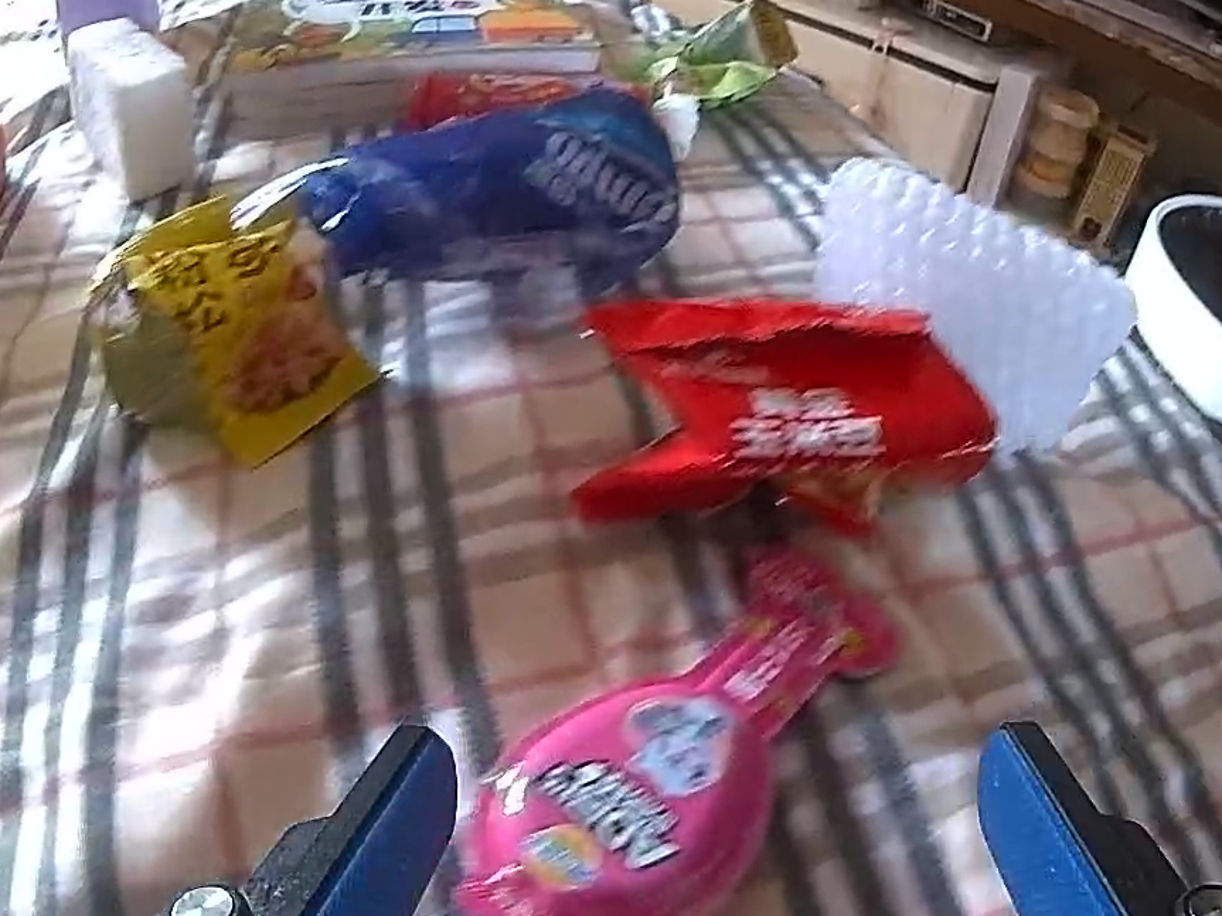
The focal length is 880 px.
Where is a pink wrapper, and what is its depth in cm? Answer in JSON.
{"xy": [620, 819], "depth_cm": 13.1}
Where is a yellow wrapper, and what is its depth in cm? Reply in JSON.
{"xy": [220, 333], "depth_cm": 16.9}
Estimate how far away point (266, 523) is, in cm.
17.5
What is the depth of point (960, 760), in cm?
16.7
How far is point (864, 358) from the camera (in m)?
0.17
